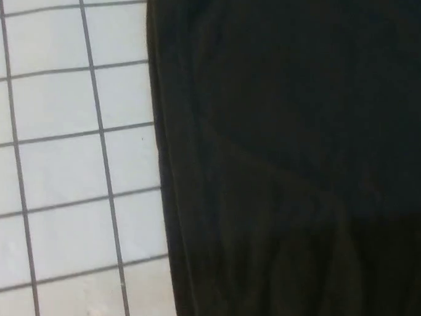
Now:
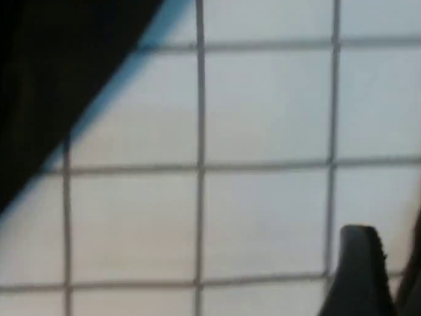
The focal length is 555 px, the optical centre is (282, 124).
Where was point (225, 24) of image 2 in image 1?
[16, 5]
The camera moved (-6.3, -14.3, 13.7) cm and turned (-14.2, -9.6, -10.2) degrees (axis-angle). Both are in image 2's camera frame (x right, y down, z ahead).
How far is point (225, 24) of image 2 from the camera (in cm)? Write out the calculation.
Match in image 1: (16, 5)
Lens distortion: small
Corrected for the turn = (16, 5) rotated by (14.2, 9.6, 10.2) degrees = (141, -177)
Shift in y = -177 - 24 = -201 px
Pixels from centre = -177 - 124 = -301 px
Depth = (focal length * move down - pixels from centre * move ahead) / shift = (555 * (-14.3) - (-301) * 13.7) / (-201) = (-7936.5 - (-4123.7)) / (-201) = -3812.8 / (-201) = 19.0 cm
